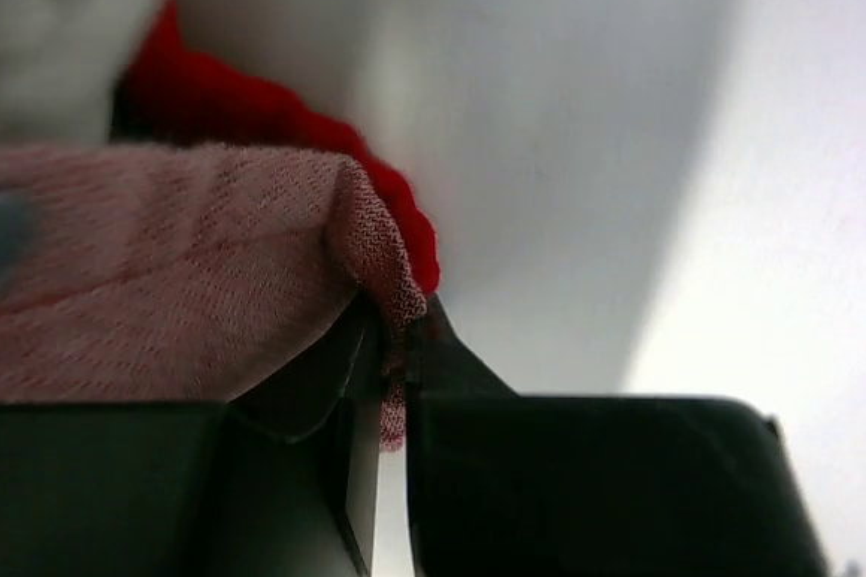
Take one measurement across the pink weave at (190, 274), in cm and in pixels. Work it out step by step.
True span ≈ 8.0 cm
Opposite edges: (12, 274), (408, 274)
Apparent span = 408 - 12 = 396 px
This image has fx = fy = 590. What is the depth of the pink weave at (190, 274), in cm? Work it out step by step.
Depth = focal length * true span / apparent span = 590 * 8.0 / 396 = 11.9 cm
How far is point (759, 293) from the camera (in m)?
0.133
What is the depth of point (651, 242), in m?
0.131
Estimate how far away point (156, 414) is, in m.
0.035
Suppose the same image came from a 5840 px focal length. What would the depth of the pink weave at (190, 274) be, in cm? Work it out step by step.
Depth = focal length * true span / apparent span = 5840 * 8.0 / 396 = 118.0 cm
